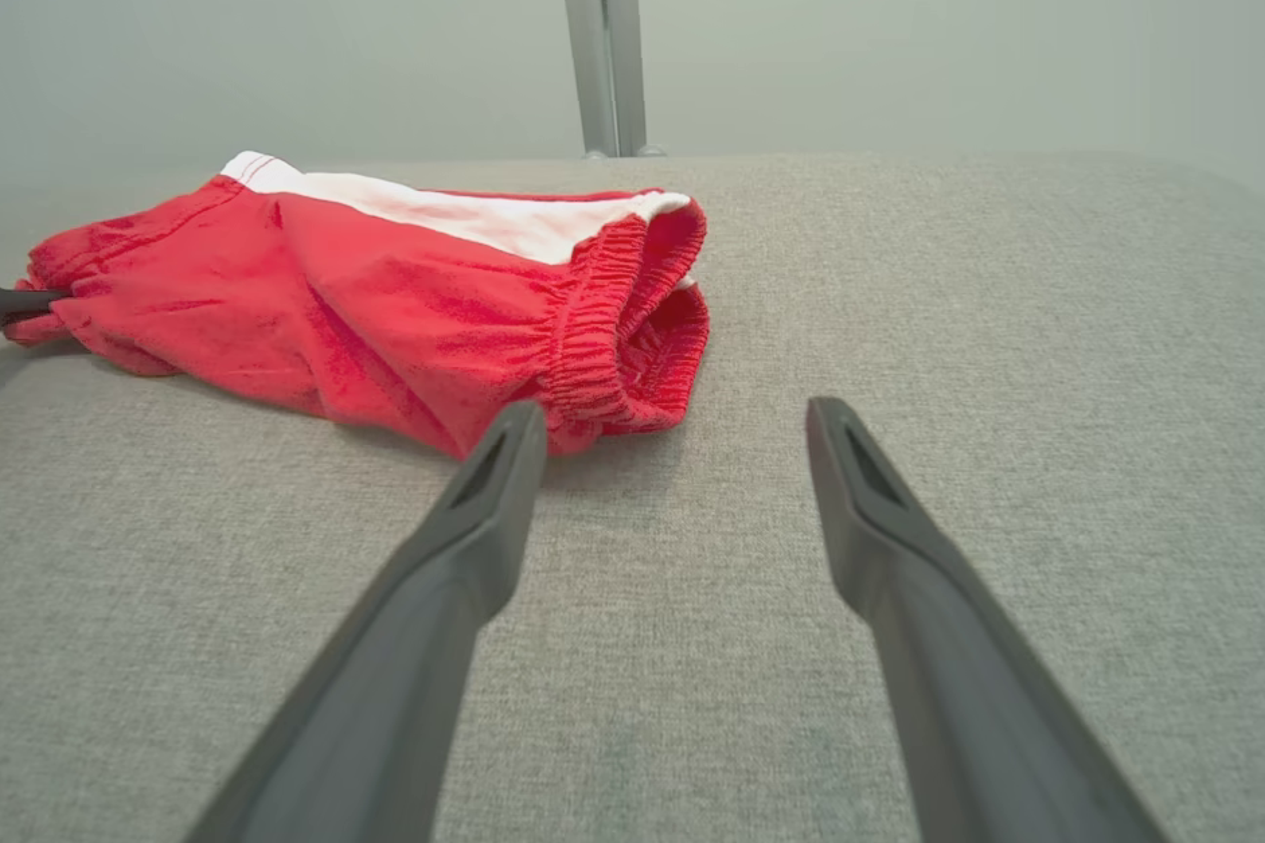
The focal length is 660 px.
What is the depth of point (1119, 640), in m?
0.169
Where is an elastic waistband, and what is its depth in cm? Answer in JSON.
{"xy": [597, 328], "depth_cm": 17.5}
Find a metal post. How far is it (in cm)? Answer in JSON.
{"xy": [592, 22], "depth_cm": 56.5}
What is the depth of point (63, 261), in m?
0.272
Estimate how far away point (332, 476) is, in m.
0.218
